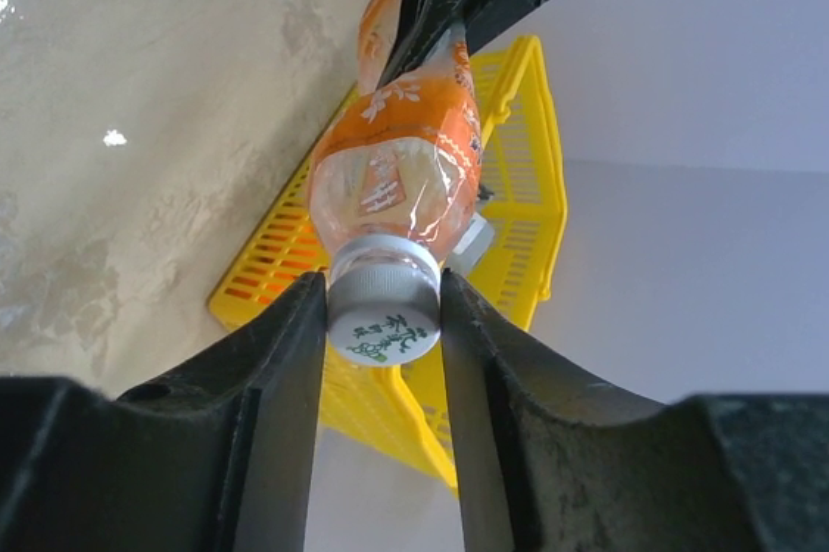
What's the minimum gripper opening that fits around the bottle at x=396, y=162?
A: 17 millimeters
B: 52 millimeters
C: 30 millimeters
B

